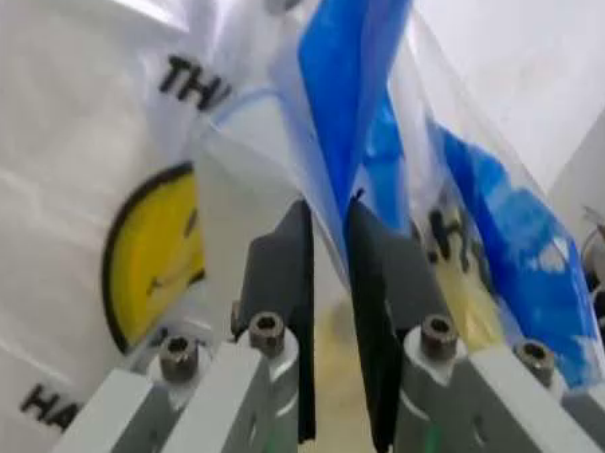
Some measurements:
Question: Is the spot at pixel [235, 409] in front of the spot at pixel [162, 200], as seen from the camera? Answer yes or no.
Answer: yes

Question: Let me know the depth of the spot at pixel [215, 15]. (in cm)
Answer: 23.8 cm

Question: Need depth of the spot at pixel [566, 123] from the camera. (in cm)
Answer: 55.4 cm

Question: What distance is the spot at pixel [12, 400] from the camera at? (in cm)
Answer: 23.8 cm

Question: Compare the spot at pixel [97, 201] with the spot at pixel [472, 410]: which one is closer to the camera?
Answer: the spot at pixel [472, 410]

